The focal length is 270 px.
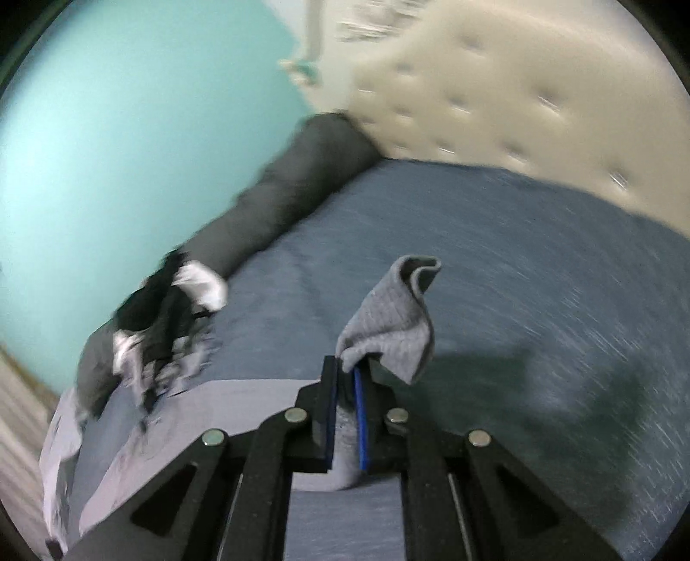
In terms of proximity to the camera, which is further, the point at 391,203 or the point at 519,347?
the point at 391,203

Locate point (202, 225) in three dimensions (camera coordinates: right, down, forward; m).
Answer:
(-0.615, -0.302, 0.998)

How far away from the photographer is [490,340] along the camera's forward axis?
226mm

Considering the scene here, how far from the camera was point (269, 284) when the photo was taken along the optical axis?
633 millimetres

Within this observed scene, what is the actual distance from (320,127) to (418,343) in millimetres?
755

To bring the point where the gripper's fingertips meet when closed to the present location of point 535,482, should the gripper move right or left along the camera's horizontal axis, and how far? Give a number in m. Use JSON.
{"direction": "right", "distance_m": 0.048}

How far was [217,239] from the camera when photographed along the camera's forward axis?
78.5 cm

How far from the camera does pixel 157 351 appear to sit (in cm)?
54.9

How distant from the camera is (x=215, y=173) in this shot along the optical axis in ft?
2.996

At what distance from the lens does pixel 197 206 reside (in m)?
0.954

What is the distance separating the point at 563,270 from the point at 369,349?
24.6 cm

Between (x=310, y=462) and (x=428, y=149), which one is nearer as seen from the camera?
(x=310, y=462)

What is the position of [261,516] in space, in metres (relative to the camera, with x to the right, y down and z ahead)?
(-0.018, 0.048, 0.041)

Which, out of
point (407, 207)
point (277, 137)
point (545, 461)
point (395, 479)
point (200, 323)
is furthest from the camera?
point (277, 137)

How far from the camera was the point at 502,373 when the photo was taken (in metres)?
0.201

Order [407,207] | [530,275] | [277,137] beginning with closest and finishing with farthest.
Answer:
[530,275], [407,207], [277,137]

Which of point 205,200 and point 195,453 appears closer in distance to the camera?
point 195,453

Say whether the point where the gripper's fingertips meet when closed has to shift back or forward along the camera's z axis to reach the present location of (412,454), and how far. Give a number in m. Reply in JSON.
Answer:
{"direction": "back", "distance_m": 0.069}

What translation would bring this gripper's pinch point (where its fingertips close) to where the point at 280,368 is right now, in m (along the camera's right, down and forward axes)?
(-0.104, 0.078, 0.272)

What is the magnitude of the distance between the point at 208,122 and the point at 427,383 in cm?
114.8

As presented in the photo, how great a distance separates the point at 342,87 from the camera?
591 mm

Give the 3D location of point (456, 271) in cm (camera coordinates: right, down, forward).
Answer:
(13.7, -3.1, 31.0)

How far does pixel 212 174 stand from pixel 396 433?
1146 mm

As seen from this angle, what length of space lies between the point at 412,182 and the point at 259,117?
746 mm

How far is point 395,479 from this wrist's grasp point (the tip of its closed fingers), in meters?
0.149

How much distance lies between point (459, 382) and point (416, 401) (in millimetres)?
44

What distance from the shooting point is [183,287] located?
2.278 feet
